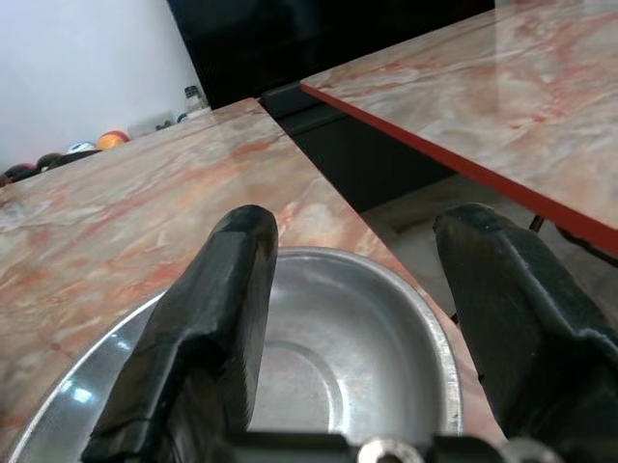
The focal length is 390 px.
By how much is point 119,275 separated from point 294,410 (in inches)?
9.40

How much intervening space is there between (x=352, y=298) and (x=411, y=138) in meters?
0.26

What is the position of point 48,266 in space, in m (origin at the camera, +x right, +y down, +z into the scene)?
(-0.275, 0.041, 0.407)

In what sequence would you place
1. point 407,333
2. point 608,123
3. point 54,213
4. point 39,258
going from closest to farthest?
point 407,333, point 608,123, point 39,258, point 54,213

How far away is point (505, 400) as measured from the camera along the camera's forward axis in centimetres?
6.9

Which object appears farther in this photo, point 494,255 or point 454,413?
point 454,413

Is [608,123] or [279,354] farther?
[608,123]

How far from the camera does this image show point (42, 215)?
58.1 centimetres

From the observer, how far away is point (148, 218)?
1.450 ft

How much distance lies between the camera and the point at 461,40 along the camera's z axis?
78.8 centimetres

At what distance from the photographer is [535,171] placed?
10.54 inches

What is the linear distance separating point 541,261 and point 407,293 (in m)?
0.11

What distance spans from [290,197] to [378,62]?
60.8 centimetres

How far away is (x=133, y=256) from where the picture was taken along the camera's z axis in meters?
0.36

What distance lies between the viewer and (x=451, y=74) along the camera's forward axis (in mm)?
584

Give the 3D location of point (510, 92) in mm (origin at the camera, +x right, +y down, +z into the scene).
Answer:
(222, -151, 423)

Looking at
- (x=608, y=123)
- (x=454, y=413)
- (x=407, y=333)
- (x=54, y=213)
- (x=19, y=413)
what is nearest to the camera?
(x=454, y=413)

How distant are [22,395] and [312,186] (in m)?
0.27

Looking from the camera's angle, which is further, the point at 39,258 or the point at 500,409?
the point at 39,258

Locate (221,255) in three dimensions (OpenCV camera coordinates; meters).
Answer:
(-0.016, 0.005, 0.069)

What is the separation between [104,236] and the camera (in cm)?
43.3

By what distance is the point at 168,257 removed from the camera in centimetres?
34.0

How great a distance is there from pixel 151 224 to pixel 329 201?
20.7 cm
